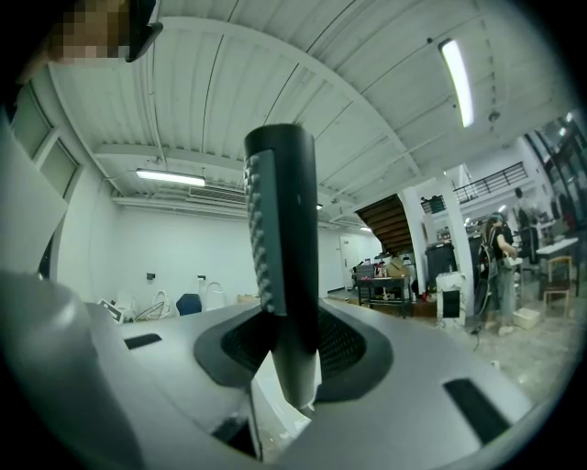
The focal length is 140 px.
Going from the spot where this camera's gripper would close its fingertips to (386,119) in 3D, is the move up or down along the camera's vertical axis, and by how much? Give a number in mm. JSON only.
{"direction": "up", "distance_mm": 1524}

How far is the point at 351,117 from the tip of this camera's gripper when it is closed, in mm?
2051

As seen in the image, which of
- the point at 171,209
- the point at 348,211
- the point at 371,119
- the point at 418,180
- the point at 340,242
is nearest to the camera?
the point at 371,119

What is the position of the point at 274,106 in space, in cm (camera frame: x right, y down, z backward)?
(-21.4, -140.3, -119.1)

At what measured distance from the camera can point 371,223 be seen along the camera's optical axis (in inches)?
157.17

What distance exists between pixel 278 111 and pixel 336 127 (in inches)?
29.76

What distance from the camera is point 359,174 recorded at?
8.155 ft

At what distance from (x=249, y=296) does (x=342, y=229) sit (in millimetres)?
4259

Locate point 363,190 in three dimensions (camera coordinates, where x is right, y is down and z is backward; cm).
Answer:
(166.9, -105.0, -305.3)

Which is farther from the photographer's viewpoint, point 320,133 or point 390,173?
point 390,173

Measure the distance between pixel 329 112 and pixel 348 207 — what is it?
2.919m

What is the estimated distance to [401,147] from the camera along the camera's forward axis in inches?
59.62

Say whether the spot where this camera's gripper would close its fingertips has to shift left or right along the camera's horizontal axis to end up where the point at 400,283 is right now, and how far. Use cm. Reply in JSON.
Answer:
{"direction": "right", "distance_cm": 180.6}

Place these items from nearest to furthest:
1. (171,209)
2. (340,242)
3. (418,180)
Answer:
1. (418,180)
2. (171,209)
3. (340,242)

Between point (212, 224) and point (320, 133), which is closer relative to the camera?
point (320, 133)

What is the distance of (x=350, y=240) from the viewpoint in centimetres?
555.5

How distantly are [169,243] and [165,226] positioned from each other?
41.6 cm

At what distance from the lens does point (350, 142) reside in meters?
1.737

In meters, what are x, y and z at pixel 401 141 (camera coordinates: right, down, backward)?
(1.485, -1.281, -1.425)

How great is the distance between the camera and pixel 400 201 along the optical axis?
3047 millimetres

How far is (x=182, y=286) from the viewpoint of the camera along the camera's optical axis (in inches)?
94.16

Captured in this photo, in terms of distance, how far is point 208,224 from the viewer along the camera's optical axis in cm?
301.2

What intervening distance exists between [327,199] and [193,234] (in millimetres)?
3300

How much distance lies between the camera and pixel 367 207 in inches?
145.37

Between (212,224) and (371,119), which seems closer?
(371,119)

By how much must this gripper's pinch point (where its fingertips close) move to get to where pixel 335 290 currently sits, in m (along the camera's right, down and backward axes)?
(1.415, 1.888, -4.363)

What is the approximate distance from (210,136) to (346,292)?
5.080 meters
